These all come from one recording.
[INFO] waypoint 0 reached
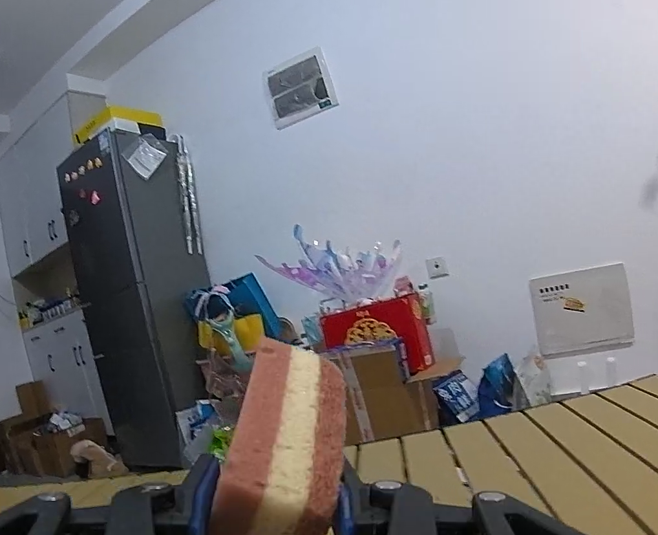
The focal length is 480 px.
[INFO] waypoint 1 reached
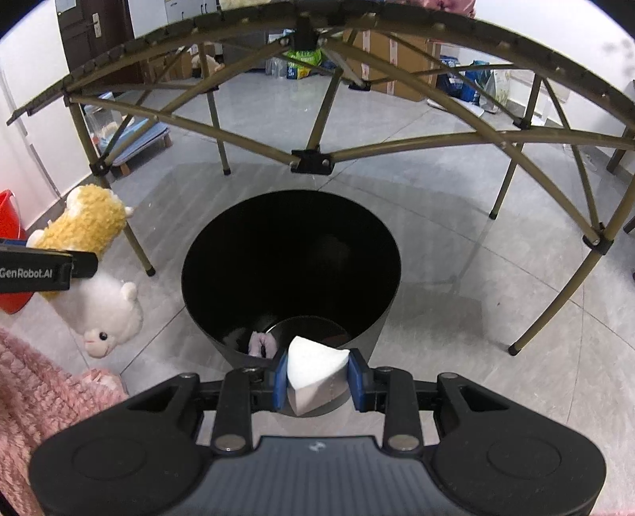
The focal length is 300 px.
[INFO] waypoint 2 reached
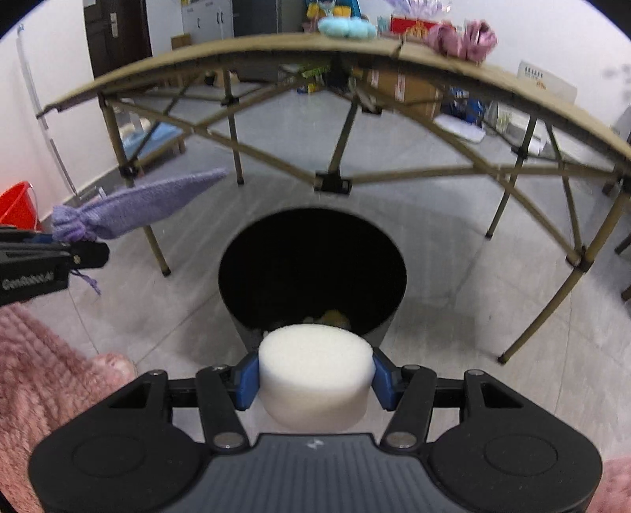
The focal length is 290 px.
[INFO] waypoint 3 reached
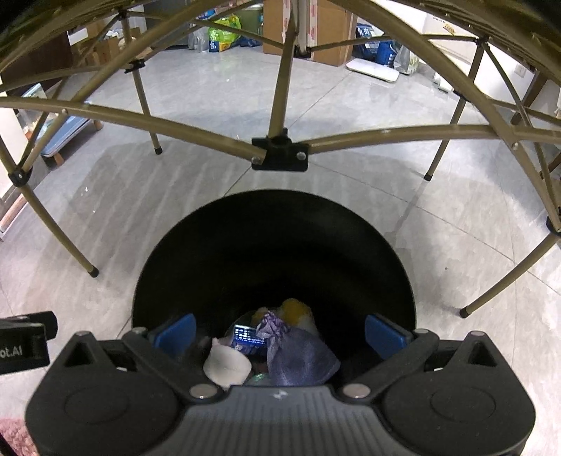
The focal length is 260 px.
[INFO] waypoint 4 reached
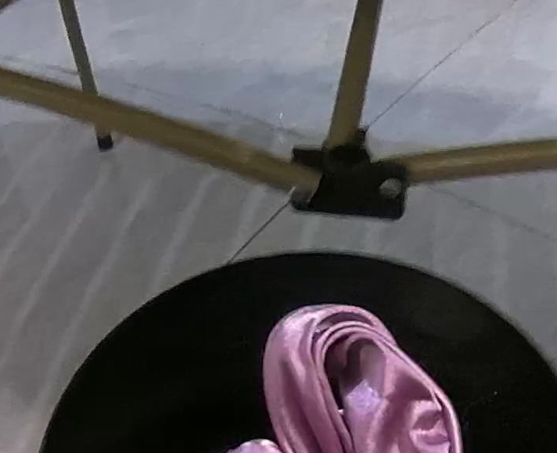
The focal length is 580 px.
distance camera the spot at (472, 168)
0.23 m
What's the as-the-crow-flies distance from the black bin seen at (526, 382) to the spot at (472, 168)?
0.10 m
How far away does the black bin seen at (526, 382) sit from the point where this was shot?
0.23 m
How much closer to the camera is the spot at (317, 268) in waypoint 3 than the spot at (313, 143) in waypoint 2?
0.85 m
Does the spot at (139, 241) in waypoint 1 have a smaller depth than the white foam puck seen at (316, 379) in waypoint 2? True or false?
False
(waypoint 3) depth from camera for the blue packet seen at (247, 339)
0.34 m
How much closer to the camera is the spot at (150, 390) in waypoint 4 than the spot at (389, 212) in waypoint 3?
0.34 m
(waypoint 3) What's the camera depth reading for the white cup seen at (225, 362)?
0.33 m
